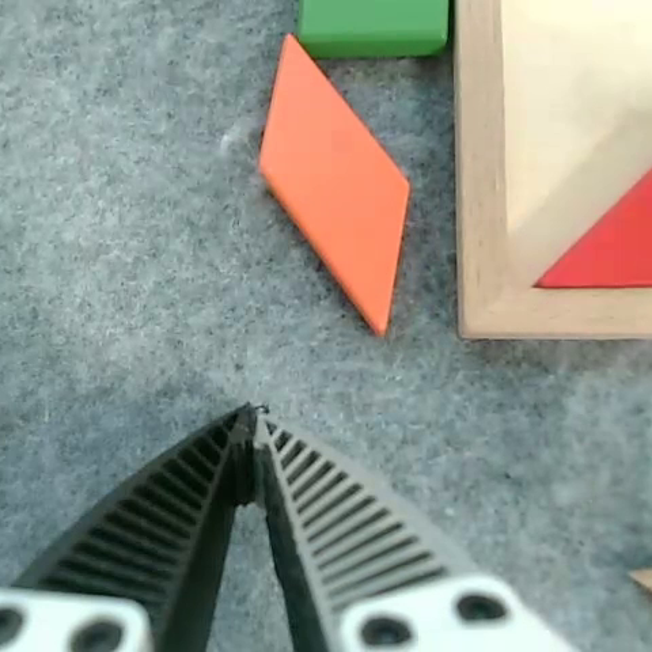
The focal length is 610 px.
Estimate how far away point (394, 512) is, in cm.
9.1
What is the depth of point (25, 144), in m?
0.161
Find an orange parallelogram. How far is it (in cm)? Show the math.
Location: (337, 196)
Opposite edges: (291, 217), (383, 150)
Apparent size = sqrt((383 - 291)**2 + (217 - 150)**2) = 114 px
True size ~ 2.5 cm
Distance from the camera = focal length * true size / apparent size = 610 * 2.5 / 114 = 13.4 cm
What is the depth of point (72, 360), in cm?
14.9
